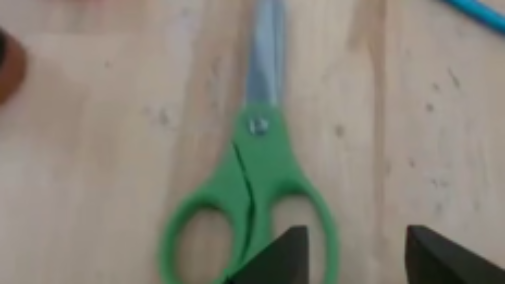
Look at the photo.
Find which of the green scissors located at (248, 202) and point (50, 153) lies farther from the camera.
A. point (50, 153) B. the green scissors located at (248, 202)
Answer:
A
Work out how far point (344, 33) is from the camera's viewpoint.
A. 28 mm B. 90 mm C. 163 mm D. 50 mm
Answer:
C
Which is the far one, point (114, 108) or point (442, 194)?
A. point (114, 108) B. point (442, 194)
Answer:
A
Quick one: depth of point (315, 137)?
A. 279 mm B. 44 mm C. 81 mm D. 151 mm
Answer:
D
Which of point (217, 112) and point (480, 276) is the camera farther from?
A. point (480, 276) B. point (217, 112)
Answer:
B
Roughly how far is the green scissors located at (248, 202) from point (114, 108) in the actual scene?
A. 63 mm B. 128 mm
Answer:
A
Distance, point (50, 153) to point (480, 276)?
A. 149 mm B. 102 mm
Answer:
A
